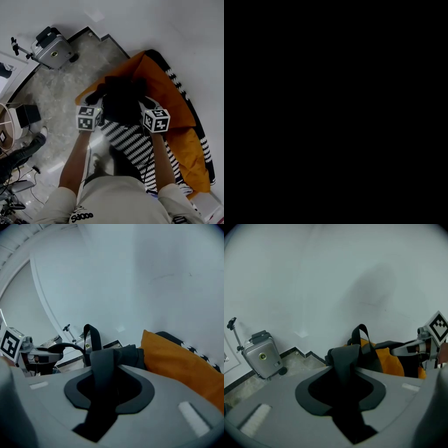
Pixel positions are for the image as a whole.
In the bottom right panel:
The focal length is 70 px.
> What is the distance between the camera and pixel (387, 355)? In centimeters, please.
about 34.5 cm
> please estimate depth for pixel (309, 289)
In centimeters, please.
about 66.4 cm
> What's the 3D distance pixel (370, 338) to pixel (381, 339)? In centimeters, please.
about 9.4 cm
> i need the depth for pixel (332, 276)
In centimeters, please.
about 48.9 cm
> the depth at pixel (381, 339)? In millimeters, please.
about 479 mm
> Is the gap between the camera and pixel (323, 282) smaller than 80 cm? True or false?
true
